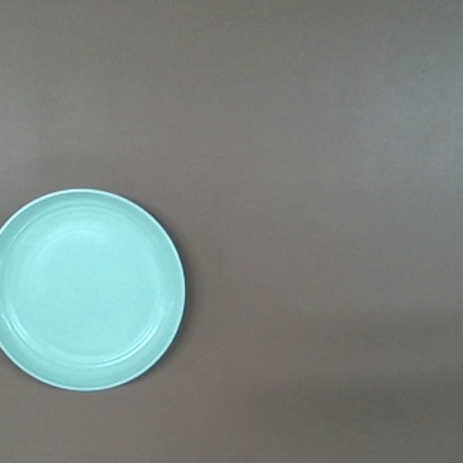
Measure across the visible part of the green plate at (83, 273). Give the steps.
Physical size ≈ 19.8 cm
Opposite edges: (83, 189), (83, 389)
Size in the image = 389 - 189 = 200 px
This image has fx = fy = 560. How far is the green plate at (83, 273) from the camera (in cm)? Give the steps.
Depth = focal length × physical size / size in the image = 560 × 19.8 / 200 = 55.4 cm
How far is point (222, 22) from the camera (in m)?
0.53
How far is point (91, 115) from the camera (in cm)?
53.9
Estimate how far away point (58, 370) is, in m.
0.56
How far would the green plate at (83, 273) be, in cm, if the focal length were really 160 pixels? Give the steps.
Depth = focal length × physical size / size in the image = 160 × 19.8 / 200 = 15.8 cm
